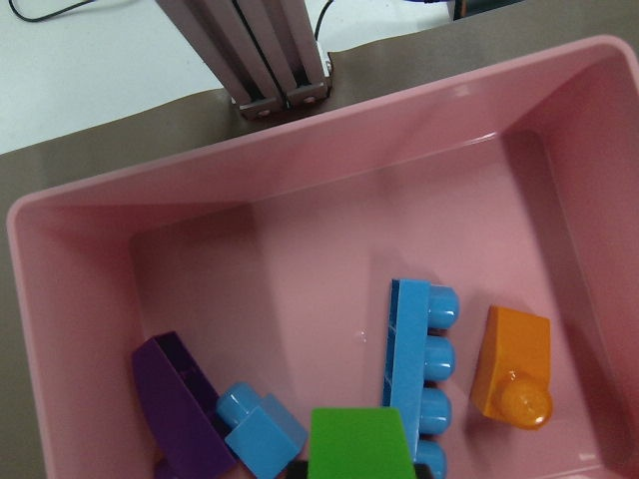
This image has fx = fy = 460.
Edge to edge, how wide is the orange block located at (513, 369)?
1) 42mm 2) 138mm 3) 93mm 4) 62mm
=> 1) 42mm
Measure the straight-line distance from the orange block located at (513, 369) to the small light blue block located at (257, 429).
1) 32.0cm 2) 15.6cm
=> 2) 15.6cm
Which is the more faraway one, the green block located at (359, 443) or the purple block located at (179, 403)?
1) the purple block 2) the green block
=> 1) the purple block
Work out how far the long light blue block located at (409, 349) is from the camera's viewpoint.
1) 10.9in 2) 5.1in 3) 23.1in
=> 1) 10.9in
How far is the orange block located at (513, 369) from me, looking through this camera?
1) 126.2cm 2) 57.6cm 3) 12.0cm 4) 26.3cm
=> 4) 26.3cm
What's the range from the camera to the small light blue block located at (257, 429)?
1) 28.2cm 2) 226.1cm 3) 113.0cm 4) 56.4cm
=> 1) 28.2cm
